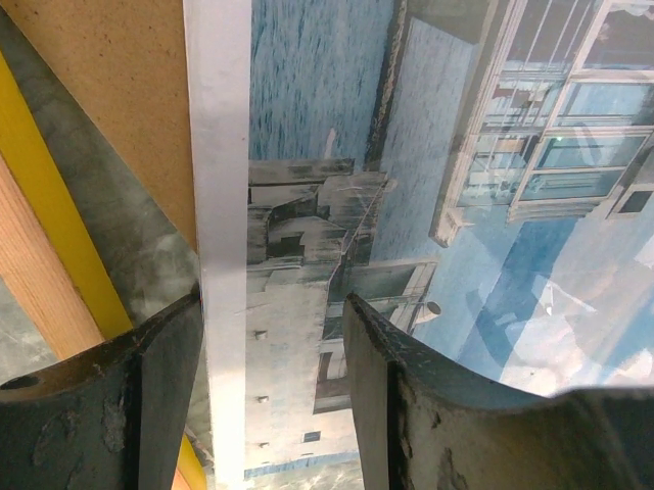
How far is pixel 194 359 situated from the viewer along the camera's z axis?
0.137 meters

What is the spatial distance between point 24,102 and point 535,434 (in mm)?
112

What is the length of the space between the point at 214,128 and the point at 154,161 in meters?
0.018

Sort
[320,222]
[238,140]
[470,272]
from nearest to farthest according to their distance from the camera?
[238,140]
[320,222]
[470,272]

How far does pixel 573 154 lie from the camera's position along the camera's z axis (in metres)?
0.142

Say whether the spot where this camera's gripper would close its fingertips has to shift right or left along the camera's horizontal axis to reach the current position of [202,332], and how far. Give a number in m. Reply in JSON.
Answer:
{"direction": "left", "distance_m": 0.023}

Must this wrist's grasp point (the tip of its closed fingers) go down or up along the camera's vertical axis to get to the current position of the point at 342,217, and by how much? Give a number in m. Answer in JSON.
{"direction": "up", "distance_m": 0.027}

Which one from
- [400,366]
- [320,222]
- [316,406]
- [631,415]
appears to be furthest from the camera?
[316,406]

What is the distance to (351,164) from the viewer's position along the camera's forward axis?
12.5 centimetres

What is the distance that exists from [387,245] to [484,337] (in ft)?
0.262

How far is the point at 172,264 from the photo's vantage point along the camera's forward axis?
0.441 ft

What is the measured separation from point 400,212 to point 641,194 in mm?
89

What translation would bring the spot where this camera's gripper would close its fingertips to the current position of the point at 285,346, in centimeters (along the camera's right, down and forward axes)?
(0.4, 2.0, 1.9)

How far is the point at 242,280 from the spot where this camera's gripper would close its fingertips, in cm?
1.2

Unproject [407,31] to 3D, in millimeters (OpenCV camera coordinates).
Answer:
(19, -50, 105)

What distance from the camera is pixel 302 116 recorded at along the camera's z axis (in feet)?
0.366

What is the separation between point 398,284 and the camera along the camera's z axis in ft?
0.530

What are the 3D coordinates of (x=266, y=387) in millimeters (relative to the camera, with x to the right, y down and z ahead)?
(-25, 59, 181)

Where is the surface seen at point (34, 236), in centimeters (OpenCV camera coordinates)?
(-7.5, -0.2, 10.6)

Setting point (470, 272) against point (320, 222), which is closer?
point (320, 222)

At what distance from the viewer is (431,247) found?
15.4 centimetres

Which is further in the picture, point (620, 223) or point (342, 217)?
point (620, 223)

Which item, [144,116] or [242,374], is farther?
[242,374]

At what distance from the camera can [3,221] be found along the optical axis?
0.103m

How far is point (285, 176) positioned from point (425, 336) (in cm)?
10.0

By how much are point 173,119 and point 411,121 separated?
0.203ft

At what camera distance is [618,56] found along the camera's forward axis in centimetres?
12.5
